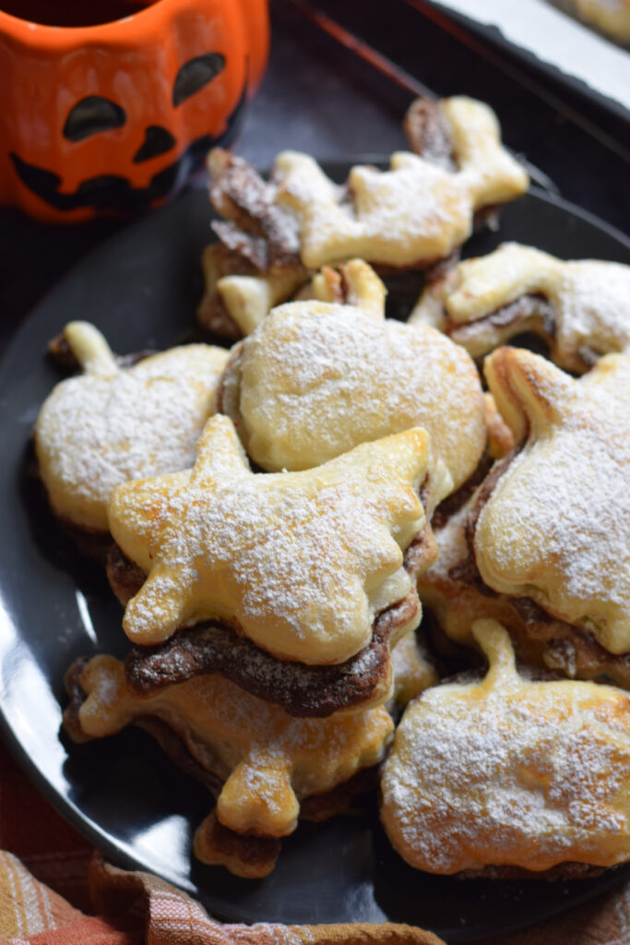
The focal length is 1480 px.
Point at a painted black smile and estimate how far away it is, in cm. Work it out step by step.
Location: (120, 185)
Edge pixels: (39, 197), (239, 128)
Size in the image = sqrt((239 - 39)**2 + (197 - 128)**2) = 212 px
Physical size ~ 7.0 cm
Depth = focal length * physical size / size in the image = 1480 * 7.0 / 212 = 48.9 cm
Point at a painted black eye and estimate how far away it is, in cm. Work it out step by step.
Location: (92, 118)
Edge pixels: (64, 128), (123, 109)
Size in the image = sqrt((123 - 64)**2 + (128 - 109)**2) = 62 px
Physical size ~ 1.9 cm
Depth = focal length * physical size / size in the image = 1480 * 1.9 / 62 = 45.4 cm
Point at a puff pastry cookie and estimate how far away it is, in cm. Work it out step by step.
Location: (274, 545)
Edge pixels: (132, 559), (427, 522)
Size in the image = sqrt((427 - 132)**2 + (559 - 522)**2) = 297 px
Physical size ~ 7.5 cm
Depth = focal length * physical size / size in the image = 1480 * 7.5 / 297 = 37.4 cm
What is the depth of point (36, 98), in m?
0.441
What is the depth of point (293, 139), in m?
0.563
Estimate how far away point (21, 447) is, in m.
0.450
